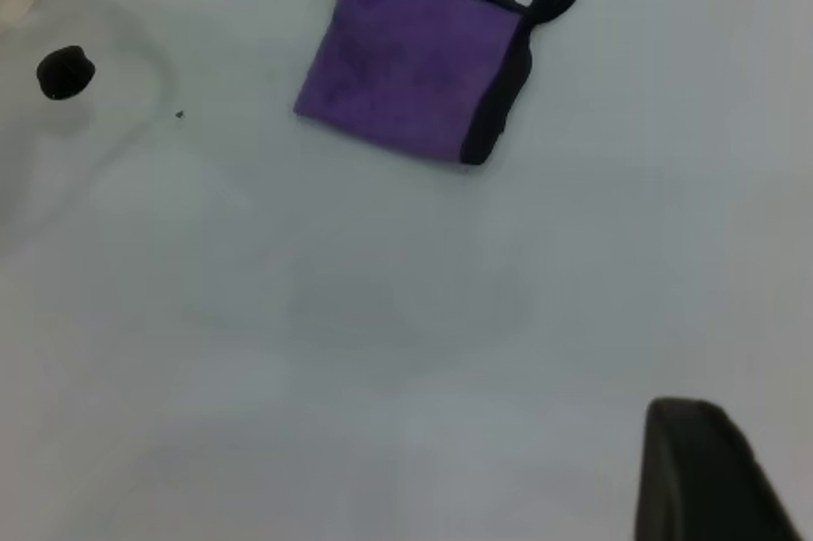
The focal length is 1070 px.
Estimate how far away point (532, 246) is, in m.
0.535
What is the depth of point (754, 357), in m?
0.499
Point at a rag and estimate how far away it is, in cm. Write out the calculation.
Position in the image: (415, 74)
Opposite edges: (335, 6), (524, 82)
Size in pixels = sqrt((524 - 335)**2 + (82 - 6)**2) = 204 px
True size ~ 12.0 cm
Depth = focal length * true size / size in pixels = 1070 * 12.0 / 204 = 62.9 cm
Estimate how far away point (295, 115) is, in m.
0.586
